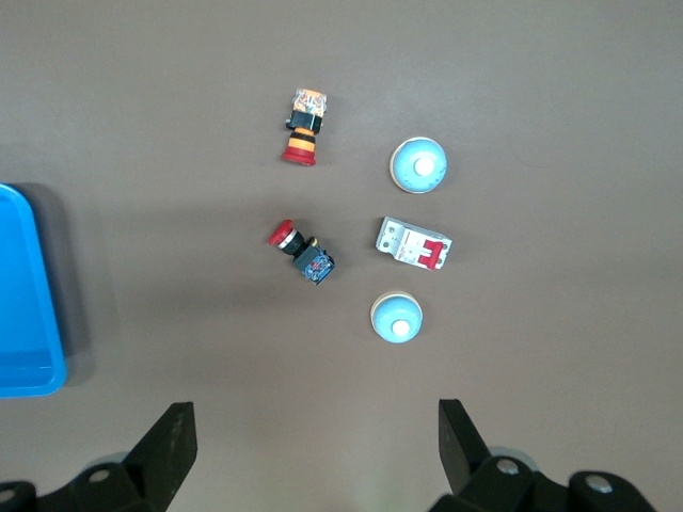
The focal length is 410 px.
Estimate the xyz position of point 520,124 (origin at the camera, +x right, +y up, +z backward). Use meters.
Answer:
(0.205, 0.155, -0.477)

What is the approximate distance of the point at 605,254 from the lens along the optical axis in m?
0.518

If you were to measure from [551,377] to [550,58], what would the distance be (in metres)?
0.403

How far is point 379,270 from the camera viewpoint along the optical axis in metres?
0.516

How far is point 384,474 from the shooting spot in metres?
0.590

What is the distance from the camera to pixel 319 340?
0.536 m

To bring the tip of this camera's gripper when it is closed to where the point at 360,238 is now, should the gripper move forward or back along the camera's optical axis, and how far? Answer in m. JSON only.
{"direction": "forward", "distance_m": 0.342}

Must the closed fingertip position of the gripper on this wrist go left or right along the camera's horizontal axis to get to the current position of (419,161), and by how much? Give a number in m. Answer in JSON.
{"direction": "right", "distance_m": 0.093}

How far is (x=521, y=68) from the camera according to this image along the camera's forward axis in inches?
18.19

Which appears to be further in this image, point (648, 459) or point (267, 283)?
point (648, 459)

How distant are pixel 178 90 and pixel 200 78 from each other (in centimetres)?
2.7

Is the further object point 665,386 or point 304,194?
point 665,386

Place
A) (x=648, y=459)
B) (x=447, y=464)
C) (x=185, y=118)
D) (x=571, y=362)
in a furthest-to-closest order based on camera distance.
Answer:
(x=648, y=459) → (x=571, y=362) → (x=185, y=118) → (x=447, y=464)

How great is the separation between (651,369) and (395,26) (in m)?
0.558

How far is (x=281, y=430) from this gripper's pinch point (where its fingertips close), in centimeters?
44.7

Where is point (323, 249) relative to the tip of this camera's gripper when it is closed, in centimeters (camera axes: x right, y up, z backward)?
(-1.4, 7.0, -34.1)

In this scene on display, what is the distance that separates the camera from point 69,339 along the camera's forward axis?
1.720 feet

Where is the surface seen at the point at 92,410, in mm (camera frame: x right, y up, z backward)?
(-339, -205, -551)

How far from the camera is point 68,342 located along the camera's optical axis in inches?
20.69

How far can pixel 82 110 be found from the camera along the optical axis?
1.503ft

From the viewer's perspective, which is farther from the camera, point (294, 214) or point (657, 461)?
point (657, 461)

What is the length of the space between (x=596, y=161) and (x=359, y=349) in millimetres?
370

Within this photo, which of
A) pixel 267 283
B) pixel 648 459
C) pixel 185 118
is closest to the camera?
pixel 185 118

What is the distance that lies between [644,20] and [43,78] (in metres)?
0.664

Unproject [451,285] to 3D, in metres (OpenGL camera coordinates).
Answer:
(0.137, -0.035, -0.523)

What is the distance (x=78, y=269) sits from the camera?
0.502 m

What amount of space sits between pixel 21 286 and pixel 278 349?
12.72 inches
